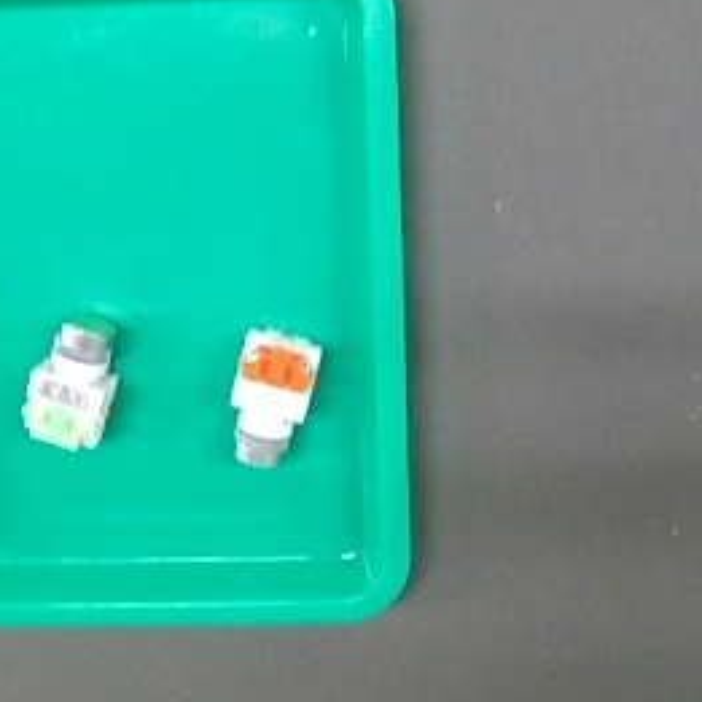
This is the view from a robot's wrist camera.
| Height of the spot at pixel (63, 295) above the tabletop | 0 inches |
